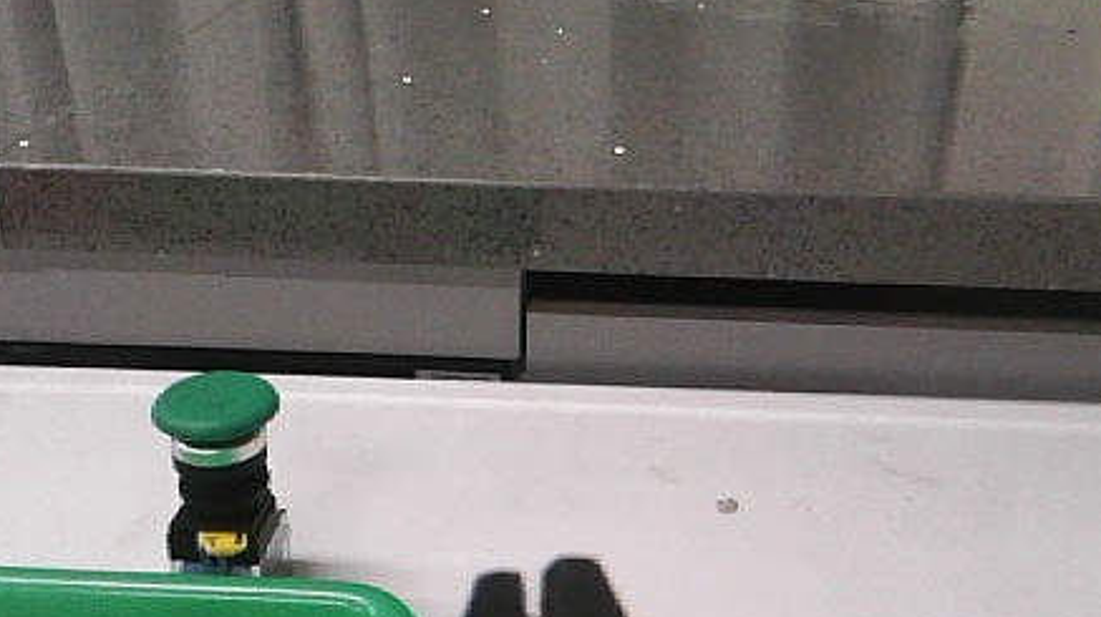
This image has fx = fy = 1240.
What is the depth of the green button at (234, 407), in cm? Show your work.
Real size ~ 3.7 cm
Opposite edges: (154, 407), (278, 407)
Size in the image = 278 - 154 = 124 px
Distance from the camera = focal length * real size / size in the image = 1240 * 3.7 / 124 = 37.0 cm
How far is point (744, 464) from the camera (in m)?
0.50
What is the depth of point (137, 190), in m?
0.52
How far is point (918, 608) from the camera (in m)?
0.42
